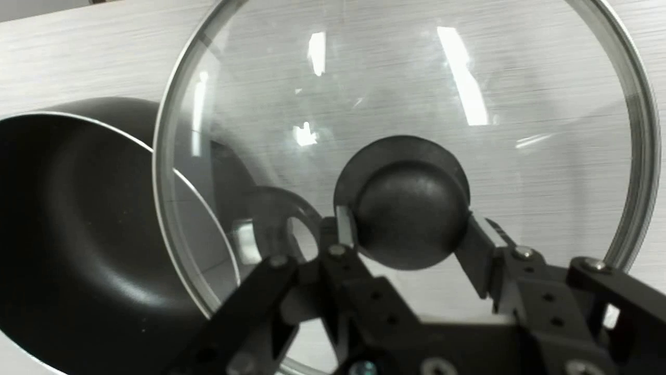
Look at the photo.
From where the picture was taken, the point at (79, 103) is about 27.8 cm away.
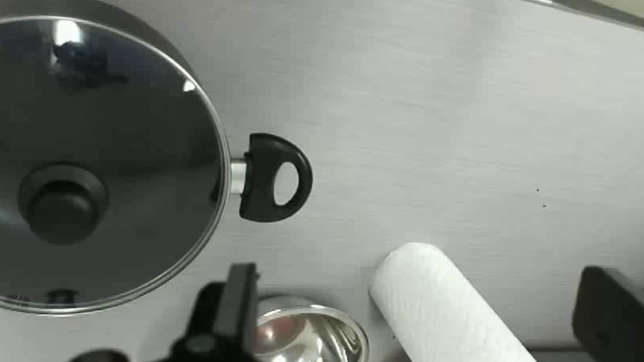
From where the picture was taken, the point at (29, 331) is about 60.9 cm away.
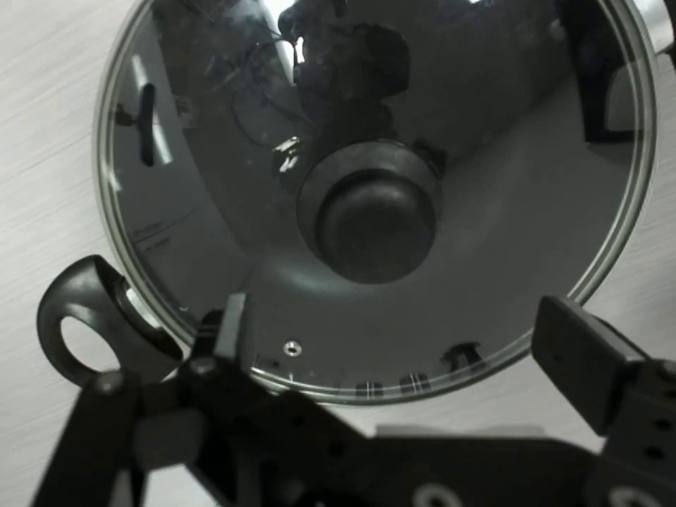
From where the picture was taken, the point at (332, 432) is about 8.8 cm away.
